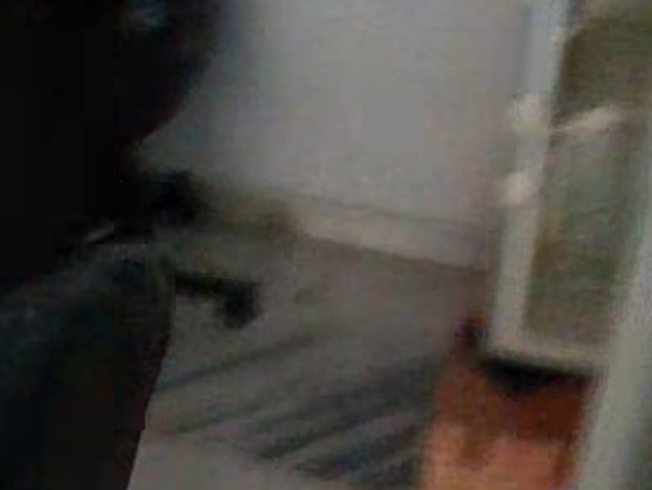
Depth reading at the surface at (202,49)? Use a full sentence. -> The surface at (202,49) has a depth from the camera of 103.7 cm.
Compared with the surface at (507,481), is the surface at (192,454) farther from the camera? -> yes
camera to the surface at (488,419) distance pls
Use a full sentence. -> The surface at (488,419) sits 82.4 cm from the camera.
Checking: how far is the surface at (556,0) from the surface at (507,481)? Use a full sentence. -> The straight-line distance between the surface at (556,0) and the surface at (507,481) is 50.1 cm.
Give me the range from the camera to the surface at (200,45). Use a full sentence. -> The surface at (200,45) lies at roughly 102.4 cm from the camera.
